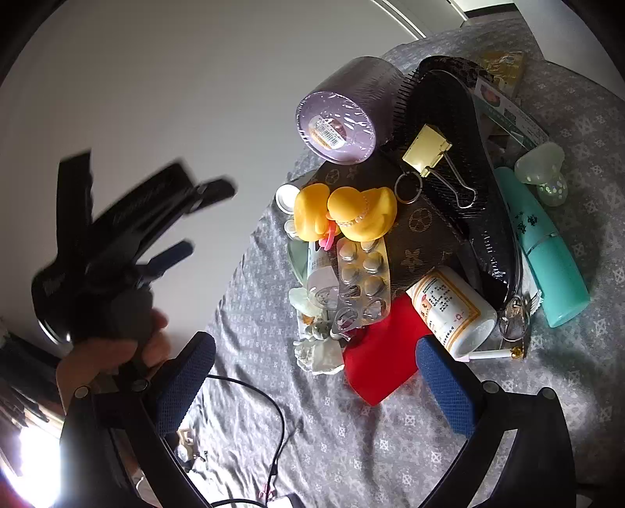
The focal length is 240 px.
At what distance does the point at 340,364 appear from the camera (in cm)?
22.3

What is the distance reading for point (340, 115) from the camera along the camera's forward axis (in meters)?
0.16

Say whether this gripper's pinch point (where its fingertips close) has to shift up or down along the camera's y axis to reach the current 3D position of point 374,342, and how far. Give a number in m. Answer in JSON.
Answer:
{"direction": "down", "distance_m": 0.031}

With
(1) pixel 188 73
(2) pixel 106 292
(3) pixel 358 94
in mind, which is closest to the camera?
(2) pixel 106 292

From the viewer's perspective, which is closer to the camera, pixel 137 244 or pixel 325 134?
pixel 137 244

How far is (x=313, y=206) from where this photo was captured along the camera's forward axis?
0.635 ft

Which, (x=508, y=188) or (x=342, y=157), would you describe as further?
(x=342, y=157)

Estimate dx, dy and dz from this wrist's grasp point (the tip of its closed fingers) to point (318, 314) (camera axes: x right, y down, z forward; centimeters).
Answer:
(0.4, 2.4, 15.3)

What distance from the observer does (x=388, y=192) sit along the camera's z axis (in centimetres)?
16.5

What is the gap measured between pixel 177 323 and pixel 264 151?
116.9 cm

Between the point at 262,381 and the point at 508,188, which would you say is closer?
the point at 508,188

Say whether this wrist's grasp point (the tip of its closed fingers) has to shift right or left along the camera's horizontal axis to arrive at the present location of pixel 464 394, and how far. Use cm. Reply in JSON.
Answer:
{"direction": "right", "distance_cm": 5.0}

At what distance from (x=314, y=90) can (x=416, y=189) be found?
11.1 cm

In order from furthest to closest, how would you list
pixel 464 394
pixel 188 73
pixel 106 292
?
pixel 188 73 > pixel 106 292 > pixel 464 394

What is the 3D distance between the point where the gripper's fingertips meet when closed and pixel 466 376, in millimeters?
82

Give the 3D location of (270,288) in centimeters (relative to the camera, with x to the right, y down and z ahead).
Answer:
(-8.2, 4.9, 46.1)

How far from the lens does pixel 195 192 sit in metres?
0.14

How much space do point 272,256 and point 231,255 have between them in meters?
0.85

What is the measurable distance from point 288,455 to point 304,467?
0.120 ft

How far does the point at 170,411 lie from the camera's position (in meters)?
0.06

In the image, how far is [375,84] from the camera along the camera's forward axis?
0.493 feet

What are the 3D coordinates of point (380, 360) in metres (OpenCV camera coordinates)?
(0.054, 0.077, 0.178)

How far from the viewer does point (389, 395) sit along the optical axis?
0.580ft

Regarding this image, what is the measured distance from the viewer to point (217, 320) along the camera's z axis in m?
0.69

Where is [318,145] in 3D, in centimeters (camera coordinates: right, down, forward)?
(0.4, -10.4, 19.4)

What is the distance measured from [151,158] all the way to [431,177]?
1.26m

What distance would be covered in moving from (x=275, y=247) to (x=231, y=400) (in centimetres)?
34.9
